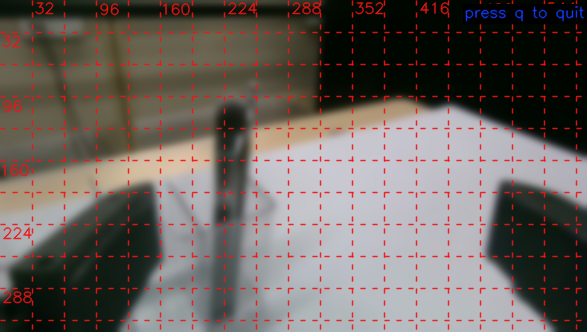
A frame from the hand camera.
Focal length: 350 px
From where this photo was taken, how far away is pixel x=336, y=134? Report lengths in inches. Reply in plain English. The distance between the camera and pixel x=336, y=134 comes out to 21.1 in.
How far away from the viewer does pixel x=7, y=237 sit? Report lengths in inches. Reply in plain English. By my estimate, pixel x=7, y=237 is 6.2 in from the camera.
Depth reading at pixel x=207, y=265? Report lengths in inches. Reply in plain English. The distance from the camera to pixel x=207, y=265 is 7.1 in.
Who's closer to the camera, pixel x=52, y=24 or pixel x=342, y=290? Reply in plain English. When pixel x=52, y=24 and pixel x=342, y=290 are compared by distance to the camera, the closer is pixel x=342, y=290.
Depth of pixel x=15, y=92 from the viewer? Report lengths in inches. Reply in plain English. From where the picture was taken, pixel x=15, y=92 is about 43.3 in away.
